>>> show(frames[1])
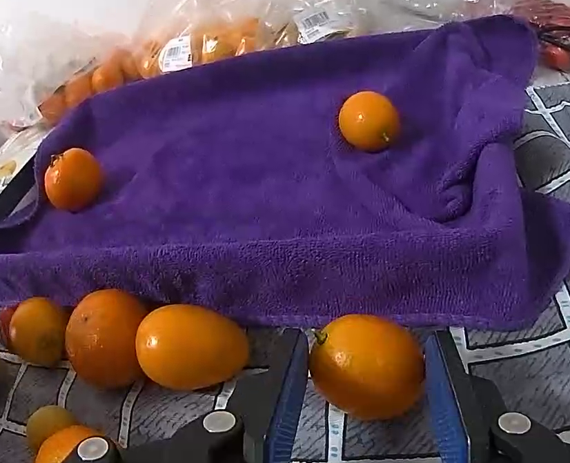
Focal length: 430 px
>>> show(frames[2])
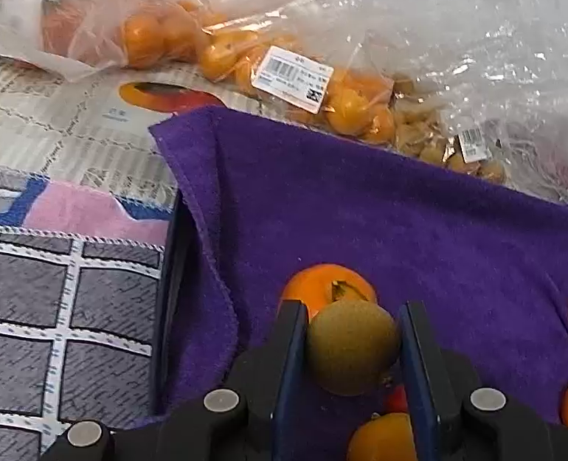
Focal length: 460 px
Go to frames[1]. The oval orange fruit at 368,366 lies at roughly 4.4 in from the camera.
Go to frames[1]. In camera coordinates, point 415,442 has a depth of 4.5 in.
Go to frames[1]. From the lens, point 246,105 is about 12.2 in away.
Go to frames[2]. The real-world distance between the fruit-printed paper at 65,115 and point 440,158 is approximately 10.7 in.
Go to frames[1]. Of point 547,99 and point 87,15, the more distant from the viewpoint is point 87,15.
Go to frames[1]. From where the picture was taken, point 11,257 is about 7.7 in away.
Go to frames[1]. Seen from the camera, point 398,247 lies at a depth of 5.1 in.
